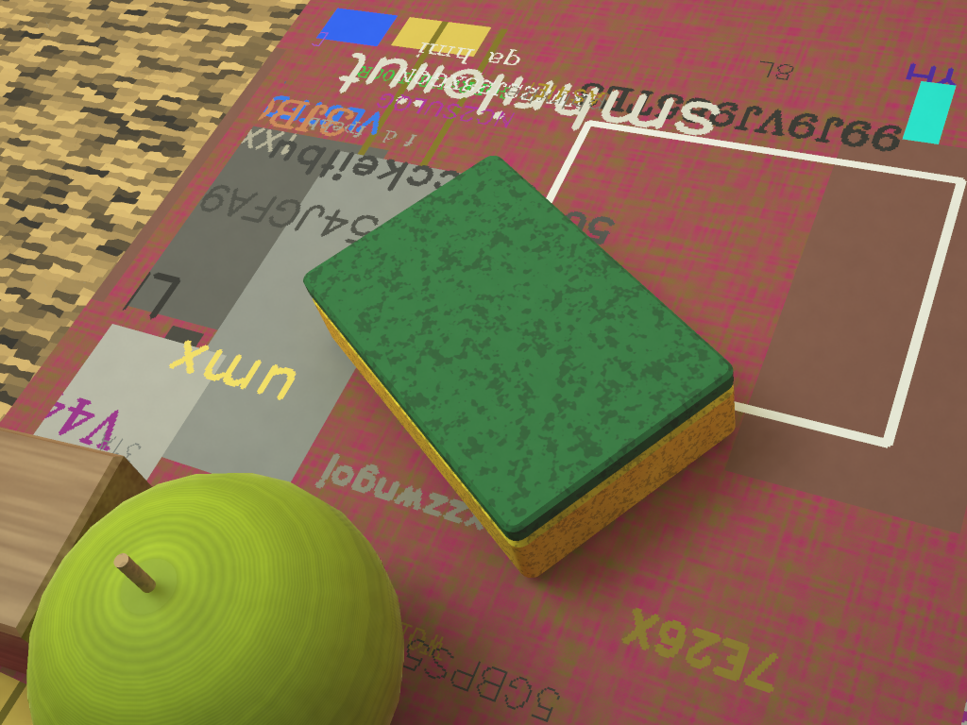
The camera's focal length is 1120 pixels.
> Checking: how far is the point at 160,475 from my camera right now? (Unit: mm)
282 mm
> Guess how far the sponge at 523,361 is from the lens. (Unit: mm)
248 mm
> Range to the point at 751,364? (Unit: mm)
265 mm
> Depth to the point at 866,695, please. (Unit: mm)
217 mm
> I need to know: is the point at 899,530 over 170 mm from the camera? Write 1 for yes and 0 for no.
1
> From this vantage point, how far off is the point at 417,362? (Unit: mm)
254 mm
> Give me the depth of the point at 434,338. (Unit: mm)
257 mm
